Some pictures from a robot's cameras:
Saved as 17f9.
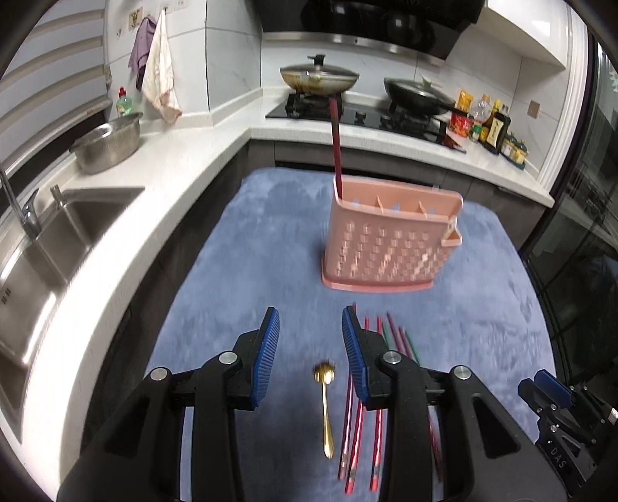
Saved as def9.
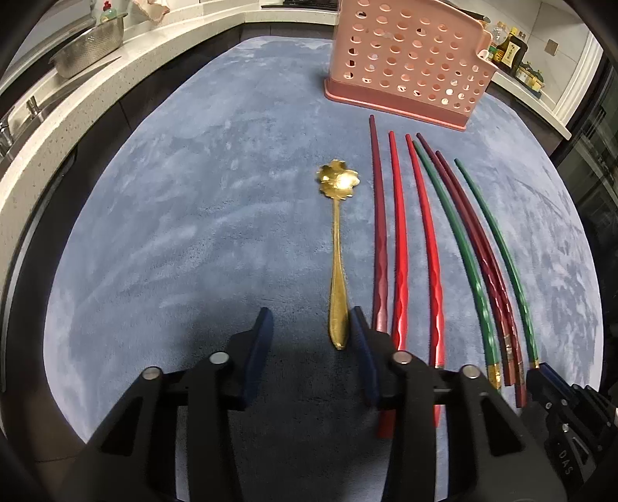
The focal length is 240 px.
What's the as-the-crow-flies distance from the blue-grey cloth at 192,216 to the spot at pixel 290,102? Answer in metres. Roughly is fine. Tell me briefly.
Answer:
About 0.16 m.
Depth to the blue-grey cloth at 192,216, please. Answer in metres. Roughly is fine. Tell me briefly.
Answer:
Around 0.14 m.
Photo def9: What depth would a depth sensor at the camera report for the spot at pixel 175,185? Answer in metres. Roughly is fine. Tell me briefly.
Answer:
0.16 m.
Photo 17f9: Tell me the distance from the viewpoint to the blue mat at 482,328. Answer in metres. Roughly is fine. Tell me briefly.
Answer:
0.30 m, roughly.
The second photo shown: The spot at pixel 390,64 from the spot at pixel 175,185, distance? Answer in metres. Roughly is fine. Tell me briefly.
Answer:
Approximately 0.23 m.
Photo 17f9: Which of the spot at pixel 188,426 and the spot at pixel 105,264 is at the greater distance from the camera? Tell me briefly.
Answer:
the spot at pixel 105,264
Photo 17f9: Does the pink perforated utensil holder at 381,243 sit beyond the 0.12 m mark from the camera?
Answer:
yes
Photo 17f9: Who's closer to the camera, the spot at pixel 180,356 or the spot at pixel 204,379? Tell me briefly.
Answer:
It looks like the spot at pixel 204,379 is nearer.
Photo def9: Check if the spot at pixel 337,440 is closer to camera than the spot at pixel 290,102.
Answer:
yes
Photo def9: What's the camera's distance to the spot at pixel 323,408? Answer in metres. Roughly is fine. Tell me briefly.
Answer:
I'd estimate 0.10 m.
